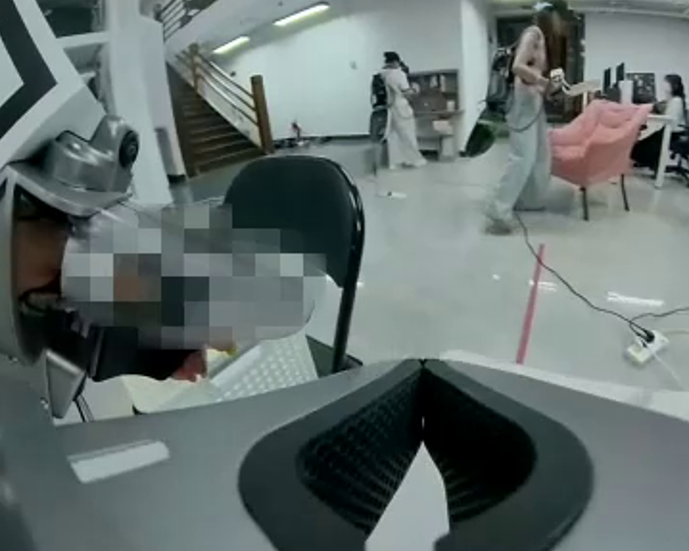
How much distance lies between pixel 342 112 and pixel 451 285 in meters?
4.290

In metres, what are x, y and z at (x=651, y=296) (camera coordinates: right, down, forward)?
(1.373, 0.178, 0.881)

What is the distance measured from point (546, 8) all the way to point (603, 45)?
391.6 centimetres

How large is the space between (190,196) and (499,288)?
3.159 m

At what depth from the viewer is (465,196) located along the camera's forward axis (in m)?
2.333

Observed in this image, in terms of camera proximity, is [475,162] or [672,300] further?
[475,162]

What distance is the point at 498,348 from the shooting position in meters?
0.992

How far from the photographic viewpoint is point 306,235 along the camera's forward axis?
51.7 cm

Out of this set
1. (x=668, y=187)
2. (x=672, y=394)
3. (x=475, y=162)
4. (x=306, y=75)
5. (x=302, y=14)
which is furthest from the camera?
(x=306, y=75)

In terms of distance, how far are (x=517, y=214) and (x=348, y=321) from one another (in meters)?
1.960

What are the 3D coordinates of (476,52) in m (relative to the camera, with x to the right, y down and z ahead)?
(1.869, -3.378, 3.260)

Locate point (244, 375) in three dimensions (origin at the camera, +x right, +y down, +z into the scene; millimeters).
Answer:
(-133, 132, 392)

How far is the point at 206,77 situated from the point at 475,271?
582.6cm

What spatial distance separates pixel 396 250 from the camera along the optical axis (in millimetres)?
1779

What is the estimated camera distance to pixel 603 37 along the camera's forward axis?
2475 millimetres

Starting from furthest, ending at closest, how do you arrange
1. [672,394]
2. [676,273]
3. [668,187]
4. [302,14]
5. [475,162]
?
[302,14] > [475,162] > [668,187] > [676,273] > [672,394]

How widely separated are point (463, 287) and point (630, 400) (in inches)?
41.19

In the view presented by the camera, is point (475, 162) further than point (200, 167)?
No

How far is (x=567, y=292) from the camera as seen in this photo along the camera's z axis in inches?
43.20

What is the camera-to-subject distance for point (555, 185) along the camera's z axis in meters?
2.179

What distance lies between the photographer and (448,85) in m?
3.255

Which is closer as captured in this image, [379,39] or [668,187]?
[668,187]

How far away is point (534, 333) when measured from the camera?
99.0 cm
